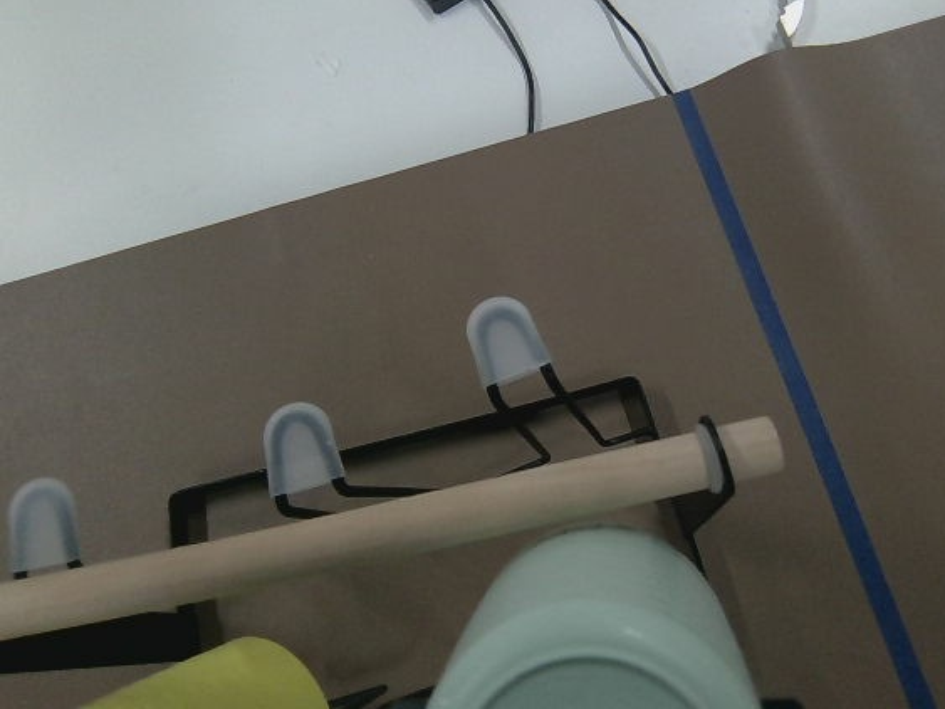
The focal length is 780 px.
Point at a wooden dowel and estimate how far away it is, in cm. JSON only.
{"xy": [662, 469], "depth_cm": 18.4}
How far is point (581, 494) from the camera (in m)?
0.184
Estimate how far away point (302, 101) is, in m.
0.559
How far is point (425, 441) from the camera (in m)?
0.381
